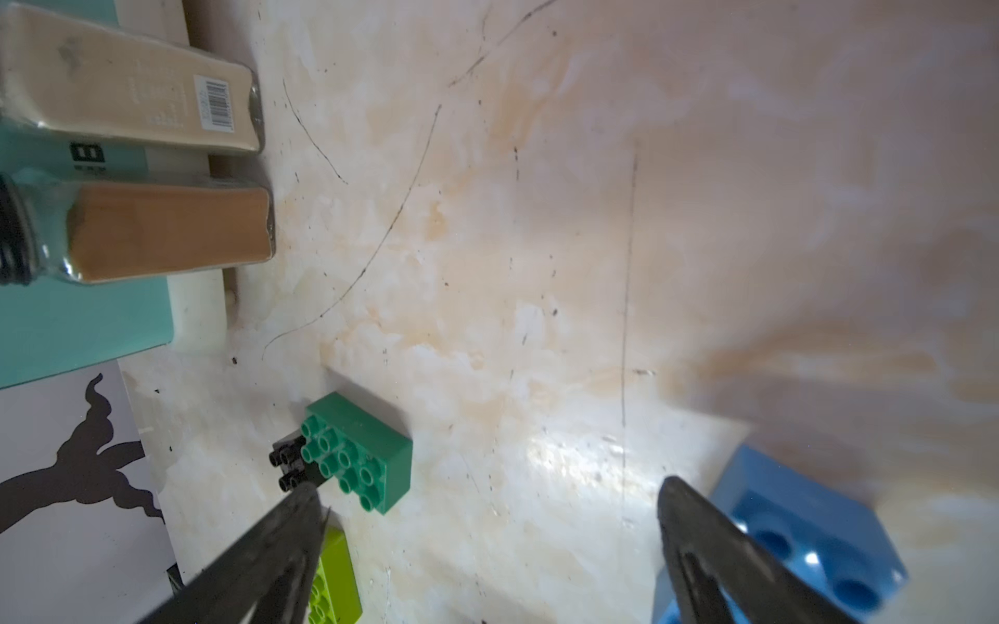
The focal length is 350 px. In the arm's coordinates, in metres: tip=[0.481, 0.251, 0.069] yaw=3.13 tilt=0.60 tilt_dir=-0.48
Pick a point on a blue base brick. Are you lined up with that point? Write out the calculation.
Blue base brick: at (820, 531)
Where the gripper would land if it went straight down: (556, 418)
Gap right in the image ≈ 0.073 m
Gap up in the image ≈ 0.002 m
Image right, in the arm's axes = (cos(yaw), sin(yaw)) = (cos(3.13), sin(3.13)) = (-1.000, 0.012)
Image up, in the arm's axes = (-sin(yaw), cos(yaw)) = (-0.012, -1.000)
Move = gap right × image right + gap up × image up = 0.073 × (-1.000, 0.012) + 0.002 × (-0.012, -1.000) = (-0.073, -0.001) m
New position = tip + move = (0.481, 0.251) + (-0.073, -0.001) = (0.408, 0.250) m
Distance to move = √((-0.073)² + (-0.001)²) = 0.073 m
Lined up (within 0.02 m)? 0.073 ≥ 0.02, so no
